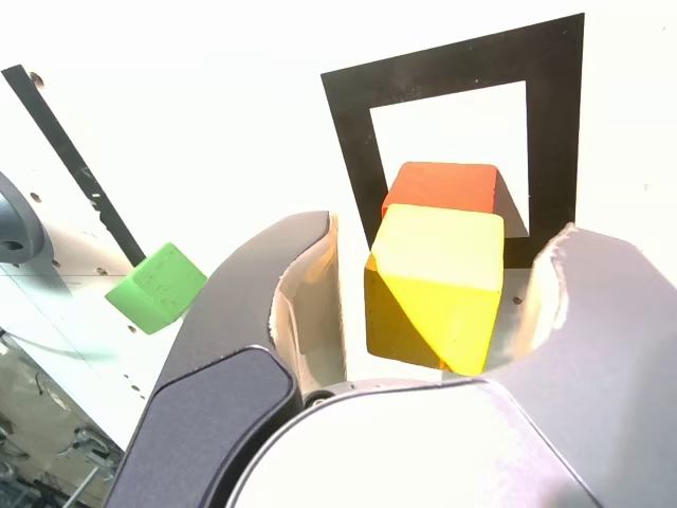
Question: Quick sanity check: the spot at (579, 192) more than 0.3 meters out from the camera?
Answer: nope

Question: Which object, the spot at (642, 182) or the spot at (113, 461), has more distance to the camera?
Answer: the spot at (113, 461)

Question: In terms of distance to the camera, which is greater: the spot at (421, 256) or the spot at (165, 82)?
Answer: the spot at (165, 82)

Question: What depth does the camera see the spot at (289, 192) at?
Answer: around 0.218 meters

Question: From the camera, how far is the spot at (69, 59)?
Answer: around 0.213 meters

